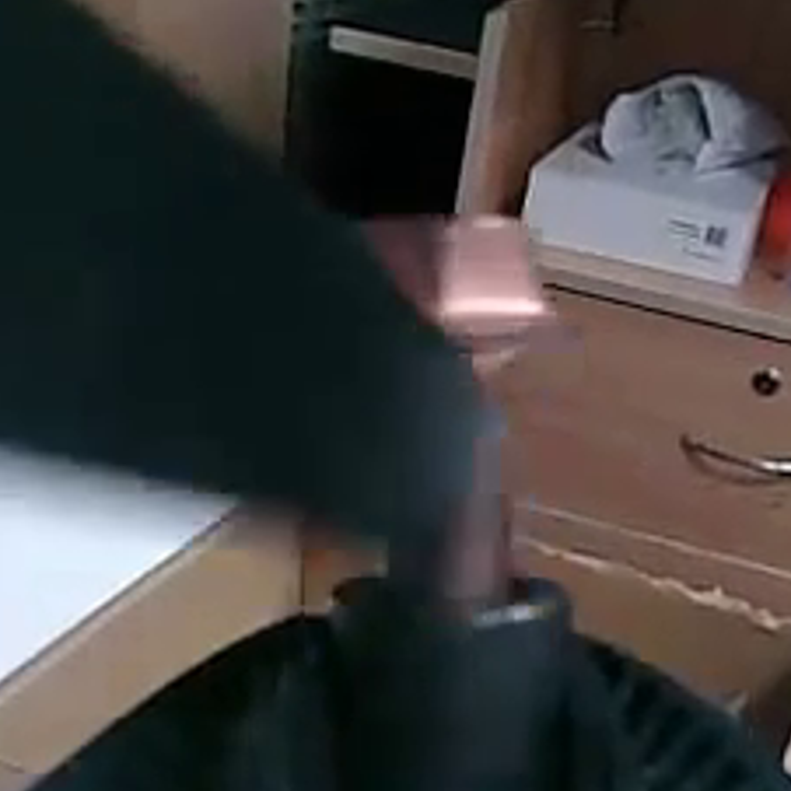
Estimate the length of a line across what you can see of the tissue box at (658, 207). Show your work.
Physical size ≈ 18.1 cm
Edge pixels: (529, 185), (757, 224)
Size in pixels = √((757 - 529)² + (224 - 185)²) = 231 px
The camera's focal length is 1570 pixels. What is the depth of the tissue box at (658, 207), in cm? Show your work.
Depth = focal length · physical size / size in pixels = 1570 · 18.1 / 231 = 123.0 cm
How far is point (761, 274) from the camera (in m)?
1.27
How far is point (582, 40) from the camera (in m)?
1.35
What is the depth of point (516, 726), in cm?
12.4
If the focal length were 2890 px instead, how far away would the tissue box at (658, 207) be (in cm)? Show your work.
Depth = focal length · physical size / size in pixels = 2890 · 18.1 / 231 = 226.4 cm
